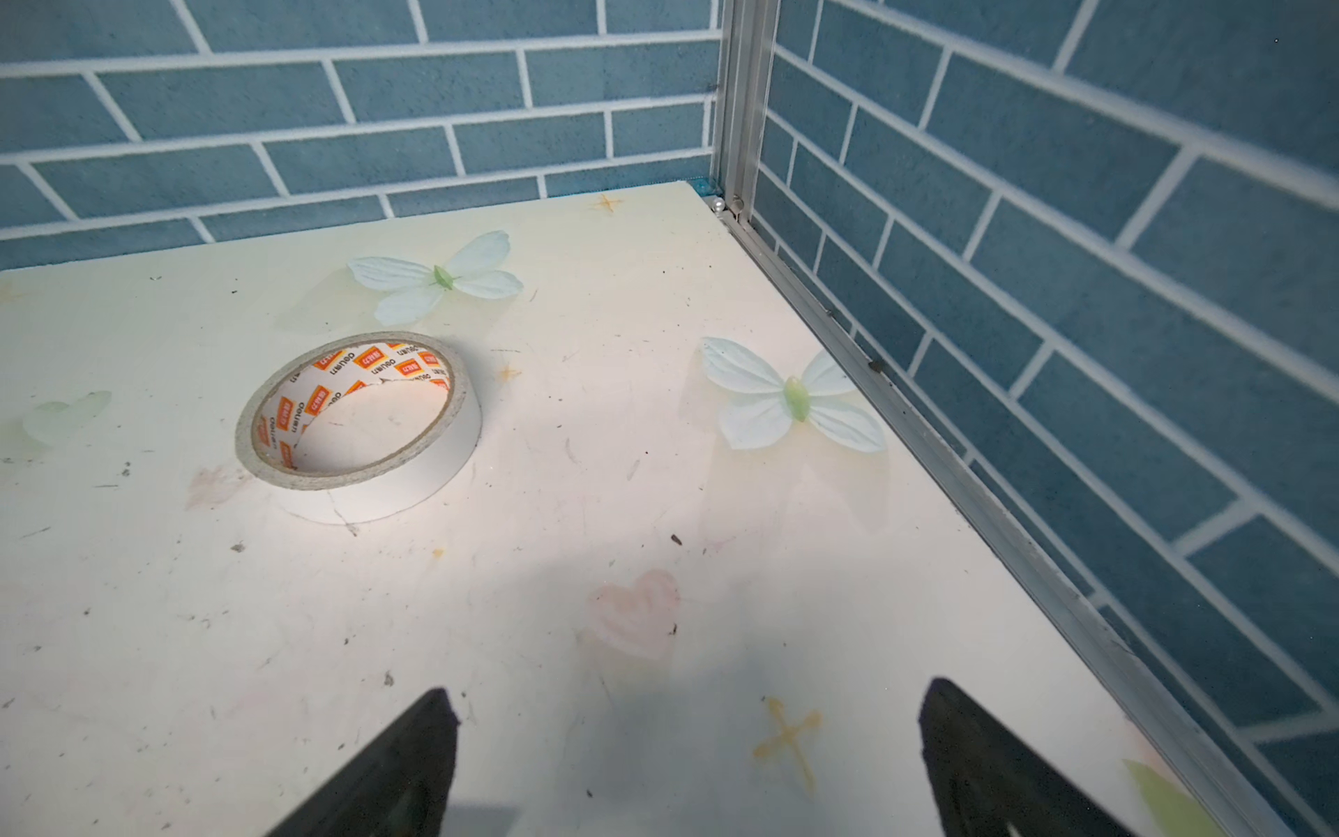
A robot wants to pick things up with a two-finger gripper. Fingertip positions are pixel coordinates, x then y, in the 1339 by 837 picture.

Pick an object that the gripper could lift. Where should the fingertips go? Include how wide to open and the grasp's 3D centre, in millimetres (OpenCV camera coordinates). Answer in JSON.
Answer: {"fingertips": [[236, 501], [321, 458]], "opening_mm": 33, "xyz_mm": [-178, 17, 209]}

